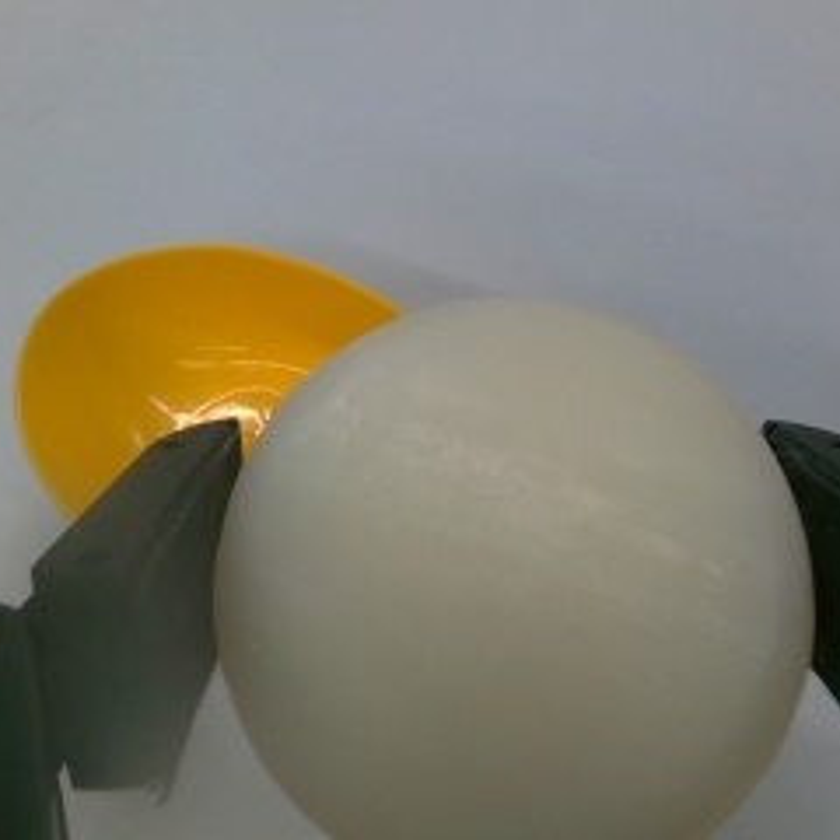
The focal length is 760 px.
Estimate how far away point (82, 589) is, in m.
0.06
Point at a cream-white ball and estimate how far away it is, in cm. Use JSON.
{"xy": [519, 621], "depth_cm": 6.6}
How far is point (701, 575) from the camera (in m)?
0.07
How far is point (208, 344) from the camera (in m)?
0.19
